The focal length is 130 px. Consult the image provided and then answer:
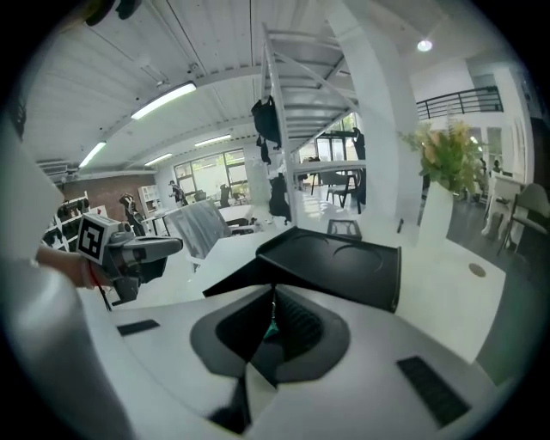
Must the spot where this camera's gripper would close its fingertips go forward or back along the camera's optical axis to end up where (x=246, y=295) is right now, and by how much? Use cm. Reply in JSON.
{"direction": "back", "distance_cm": 1.9}

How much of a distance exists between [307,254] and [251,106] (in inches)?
149.14

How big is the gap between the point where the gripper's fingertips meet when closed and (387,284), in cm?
15.7

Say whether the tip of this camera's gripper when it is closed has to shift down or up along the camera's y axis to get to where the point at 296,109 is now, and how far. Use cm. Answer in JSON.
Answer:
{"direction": "up", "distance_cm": 84.6}

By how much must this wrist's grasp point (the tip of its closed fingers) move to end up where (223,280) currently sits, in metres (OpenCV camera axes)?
(-0.091, 0.053, 0.103)

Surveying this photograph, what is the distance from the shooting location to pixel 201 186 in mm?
4484

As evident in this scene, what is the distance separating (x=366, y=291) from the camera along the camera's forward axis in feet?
0.435

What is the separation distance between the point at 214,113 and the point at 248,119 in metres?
0.993

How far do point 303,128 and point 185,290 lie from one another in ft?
4.957

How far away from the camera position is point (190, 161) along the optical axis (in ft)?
13.406

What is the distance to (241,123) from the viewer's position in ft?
10.167

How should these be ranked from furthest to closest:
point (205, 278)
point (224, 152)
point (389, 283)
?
1. point (224, 152)
2. point (205, 278)
3. point (389, 283)

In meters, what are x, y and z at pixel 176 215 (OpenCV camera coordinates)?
(-0.767, -0.047, 0.836)

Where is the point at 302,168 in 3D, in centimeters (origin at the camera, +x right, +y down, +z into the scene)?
(12.8, -27.6, 64.3)

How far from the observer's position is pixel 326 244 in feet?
0.838

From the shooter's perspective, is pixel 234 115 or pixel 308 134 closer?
pixel 308 134

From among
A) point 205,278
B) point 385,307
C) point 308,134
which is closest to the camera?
point 385,307

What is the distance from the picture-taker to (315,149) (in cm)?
524.9

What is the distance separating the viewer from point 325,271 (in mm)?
184

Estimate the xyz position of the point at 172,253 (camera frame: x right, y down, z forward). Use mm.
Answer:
(-188, 57, 190)

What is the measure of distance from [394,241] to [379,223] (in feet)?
0.547

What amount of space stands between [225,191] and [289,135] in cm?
281.2

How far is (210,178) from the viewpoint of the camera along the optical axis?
14.602 ft

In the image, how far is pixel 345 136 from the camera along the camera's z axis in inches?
185.58

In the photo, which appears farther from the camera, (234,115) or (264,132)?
(234,115)

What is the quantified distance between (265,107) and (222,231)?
1.013m

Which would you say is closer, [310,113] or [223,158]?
[310,113]
